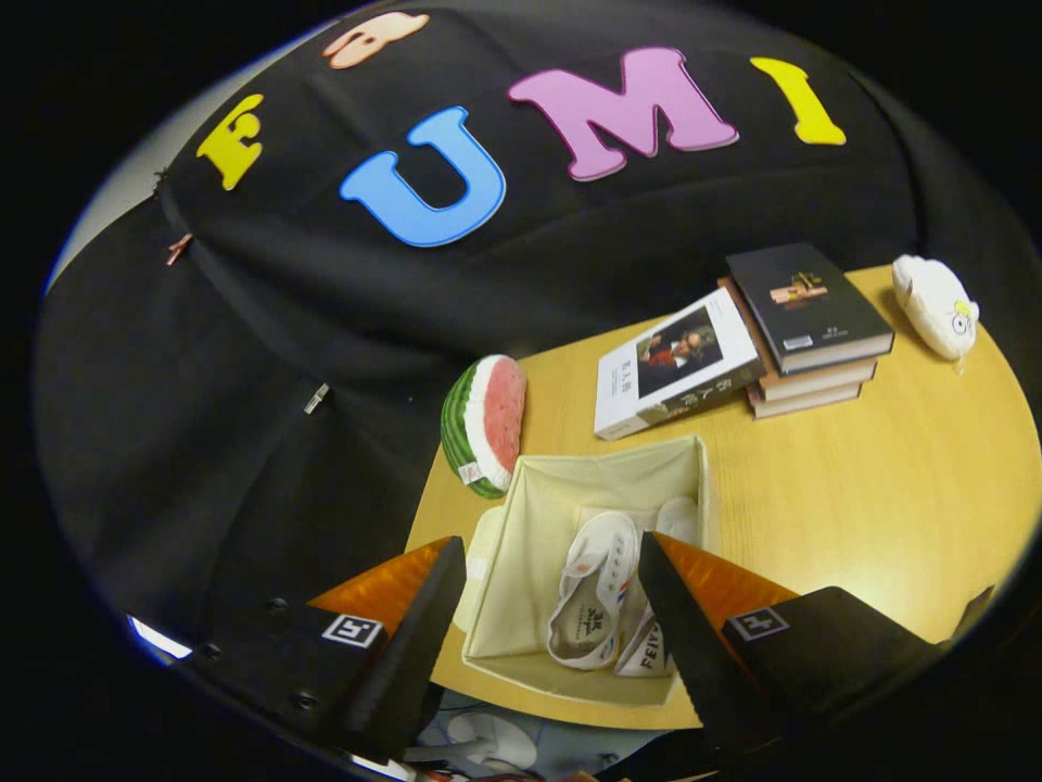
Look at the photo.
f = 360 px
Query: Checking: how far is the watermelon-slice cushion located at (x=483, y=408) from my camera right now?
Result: 58.3 cm or so.
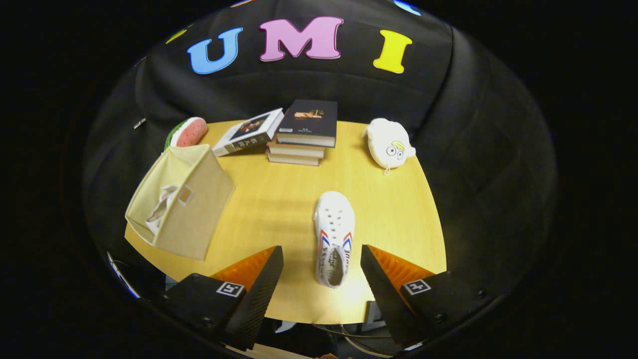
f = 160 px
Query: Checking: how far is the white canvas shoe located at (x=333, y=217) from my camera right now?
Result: 33.4 cm or so.
